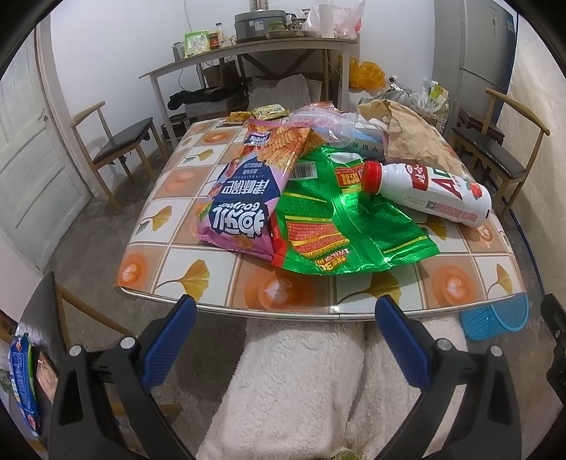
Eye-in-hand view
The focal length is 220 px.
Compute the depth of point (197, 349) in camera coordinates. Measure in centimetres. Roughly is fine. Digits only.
60
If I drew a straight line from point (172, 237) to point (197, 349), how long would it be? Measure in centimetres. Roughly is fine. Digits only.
51
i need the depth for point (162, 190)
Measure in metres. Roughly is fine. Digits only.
0.34
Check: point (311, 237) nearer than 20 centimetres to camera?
no
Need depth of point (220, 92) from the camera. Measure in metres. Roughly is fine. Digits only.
1.08
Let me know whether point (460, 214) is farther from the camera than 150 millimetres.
yes
